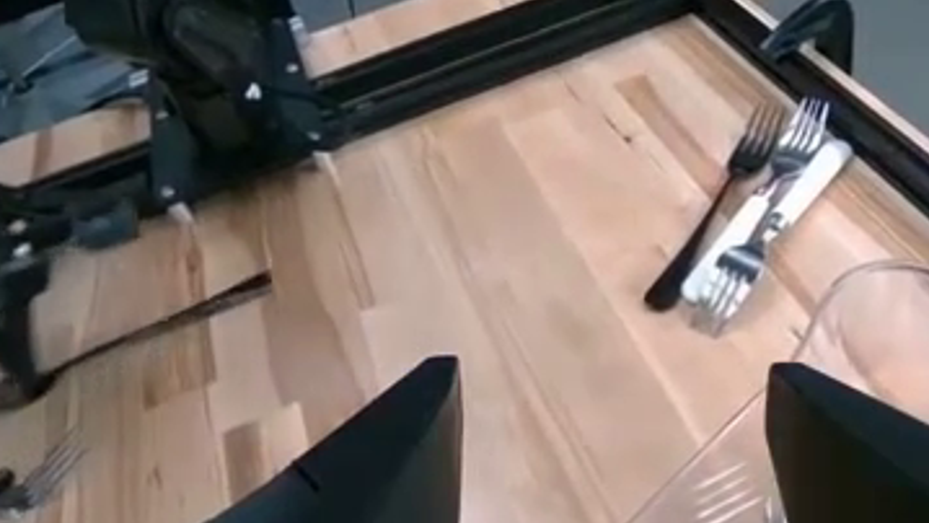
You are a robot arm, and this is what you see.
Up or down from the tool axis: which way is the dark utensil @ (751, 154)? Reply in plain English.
It's down.
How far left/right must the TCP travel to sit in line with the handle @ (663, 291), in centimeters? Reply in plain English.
Approximately 4.8cm right.
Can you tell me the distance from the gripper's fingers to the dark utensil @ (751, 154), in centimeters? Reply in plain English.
That's about 44.4cm.
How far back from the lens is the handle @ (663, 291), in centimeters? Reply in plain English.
Somewhere near 46.7cm.
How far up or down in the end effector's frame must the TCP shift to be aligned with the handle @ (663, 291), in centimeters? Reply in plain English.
Move 13.1cm down.
